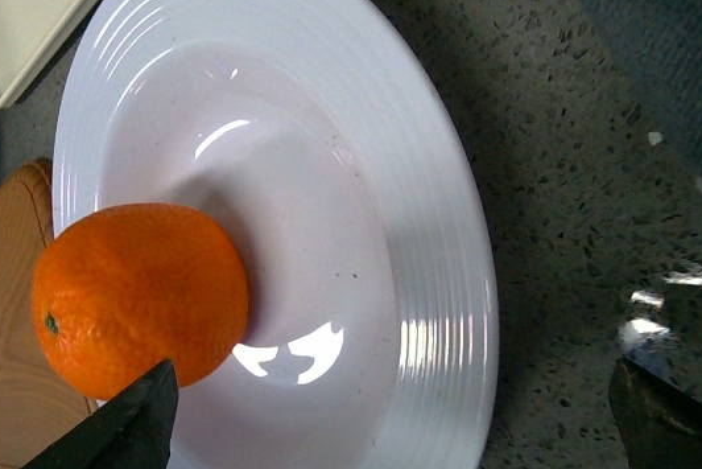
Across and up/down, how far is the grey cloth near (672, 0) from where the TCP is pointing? Right by 5.8 cm, up by 6.2 cm
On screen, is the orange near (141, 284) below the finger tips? No
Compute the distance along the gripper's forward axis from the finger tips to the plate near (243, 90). 10.8 cm
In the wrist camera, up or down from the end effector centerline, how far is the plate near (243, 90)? Up by 2.9 cm
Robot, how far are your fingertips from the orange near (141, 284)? 9.6 cm
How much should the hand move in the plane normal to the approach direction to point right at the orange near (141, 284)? Left by 7.0 cm, down by 2.1 cm
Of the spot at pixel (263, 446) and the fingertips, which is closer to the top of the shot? The fingertips
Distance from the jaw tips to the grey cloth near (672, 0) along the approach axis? 3.9 cm
